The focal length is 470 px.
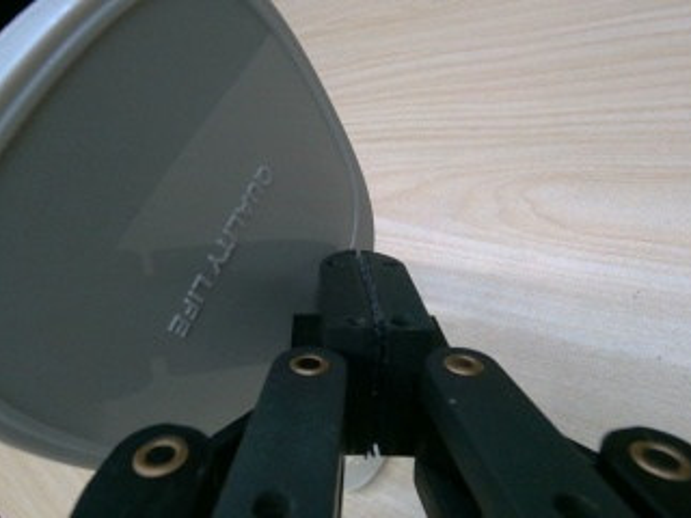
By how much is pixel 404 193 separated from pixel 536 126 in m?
0.074

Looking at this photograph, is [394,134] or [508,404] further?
[394,134]

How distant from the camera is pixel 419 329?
0.079 metres

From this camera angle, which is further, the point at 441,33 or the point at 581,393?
the point at 441,33

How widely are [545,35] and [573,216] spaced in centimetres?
13.1

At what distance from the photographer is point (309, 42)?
39.8cm

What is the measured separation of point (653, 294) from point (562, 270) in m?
0.032

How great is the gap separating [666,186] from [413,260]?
0.109 m

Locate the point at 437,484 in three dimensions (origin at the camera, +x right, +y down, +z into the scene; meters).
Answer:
(0.014, 0.035, 0.073)

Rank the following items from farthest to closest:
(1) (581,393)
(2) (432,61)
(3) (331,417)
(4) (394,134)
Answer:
(2) (432,61)
(4) (394,134)
(1) (581,393)
(3) (331,417)

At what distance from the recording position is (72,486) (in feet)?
0.832

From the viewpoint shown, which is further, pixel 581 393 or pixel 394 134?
pixel 394 134

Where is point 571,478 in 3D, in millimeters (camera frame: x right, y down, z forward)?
(25, 24, 53)

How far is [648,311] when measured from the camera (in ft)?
0.586

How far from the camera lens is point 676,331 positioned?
0.171 meters

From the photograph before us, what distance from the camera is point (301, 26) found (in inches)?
16.57

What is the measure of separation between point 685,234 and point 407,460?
139mm

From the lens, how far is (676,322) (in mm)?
173

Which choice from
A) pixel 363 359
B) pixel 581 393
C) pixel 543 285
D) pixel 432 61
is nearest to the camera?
pixel 363 359

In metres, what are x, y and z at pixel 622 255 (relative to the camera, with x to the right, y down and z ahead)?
(0.110, -0.001, 0.193)

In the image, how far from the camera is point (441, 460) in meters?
0.074

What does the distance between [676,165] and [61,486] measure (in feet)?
1.148

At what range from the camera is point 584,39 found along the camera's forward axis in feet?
0.863
